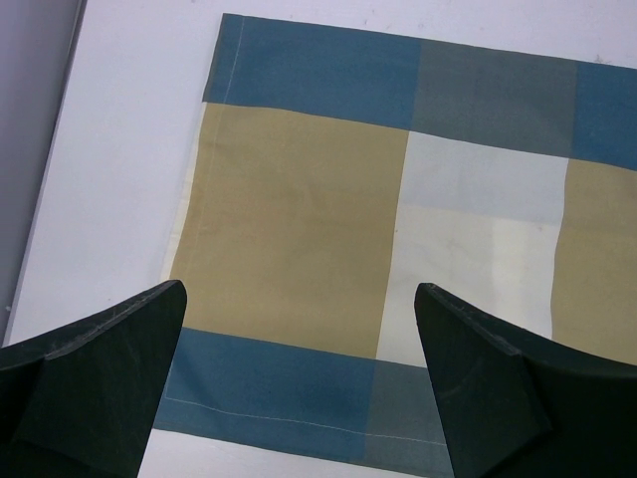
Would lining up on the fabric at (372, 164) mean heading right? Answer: Yes
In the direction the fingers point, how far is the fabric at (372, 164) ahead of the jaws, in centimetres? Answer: 18cm
